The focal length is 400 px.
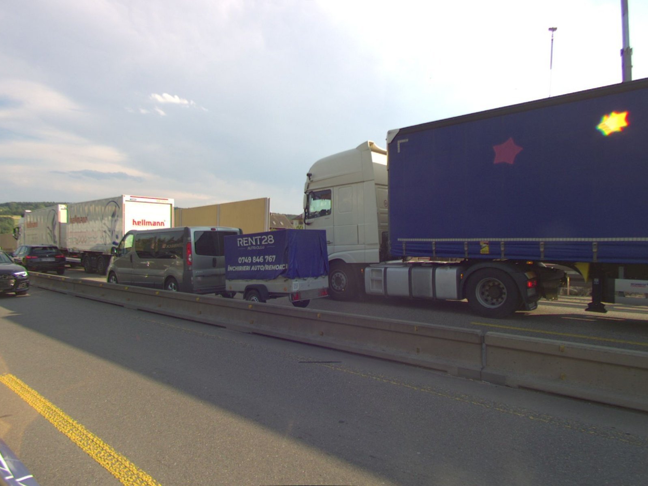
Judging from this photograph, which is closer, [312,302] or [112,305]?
[312,302]

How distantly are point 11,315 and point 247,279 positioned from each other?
524 centimetres

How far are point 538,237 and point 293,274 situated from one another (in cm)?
454

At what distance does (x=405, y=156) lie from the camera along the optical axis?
9137 mm

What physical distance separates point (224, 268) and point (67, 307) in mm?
4102

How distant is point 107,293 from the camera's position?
33.6 ft

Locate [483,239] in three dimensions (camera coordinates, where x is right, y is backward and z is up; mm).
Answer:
(3144, -8073, 66)

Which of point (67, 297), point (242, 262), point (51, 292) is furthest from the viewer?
point (51, 292)

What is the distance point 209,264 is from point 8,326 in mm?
3867

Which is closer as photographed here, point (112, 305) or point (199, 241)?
point (199, 241)

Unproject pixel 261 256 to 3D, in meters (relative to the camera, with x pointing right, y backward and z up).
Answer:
(-1.29, -8.29, -0.26)

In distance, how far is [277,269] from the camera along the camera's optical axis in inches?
314

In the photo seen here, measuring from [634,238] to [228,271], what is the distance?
25.8ft

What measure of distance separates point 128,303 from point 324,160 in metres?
5.99

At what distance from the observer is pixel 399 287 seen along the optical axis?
927cm

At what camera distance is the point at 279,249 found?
26.1ft

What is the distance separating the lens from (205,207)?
28.9 metres

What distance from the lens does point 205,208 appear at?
29.0 meters

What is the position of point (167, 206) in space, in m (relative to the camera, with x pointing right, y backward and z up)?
(-7.67, -19.59, 1.73)

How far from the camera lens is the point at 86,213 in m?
21.0

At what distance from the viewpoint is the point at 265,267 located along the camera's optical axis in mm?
8208

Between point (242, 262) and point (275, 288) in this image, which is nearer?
point (275, 288)

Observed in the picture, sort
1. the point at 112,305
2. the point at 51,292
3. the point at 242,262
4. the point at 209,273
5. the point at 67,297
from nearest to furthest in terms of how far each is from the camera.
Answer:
the point at 242,262, the point at 209,273, the point at 112,305, the point at 67,297, the point at 51,292
